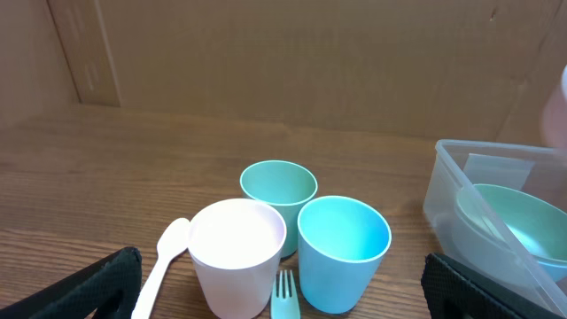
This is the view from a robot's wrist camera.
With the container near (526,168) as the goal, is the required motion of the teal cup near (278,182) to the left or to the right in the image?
Right
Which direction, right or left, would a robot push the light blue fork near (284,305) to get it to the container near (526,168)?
Right
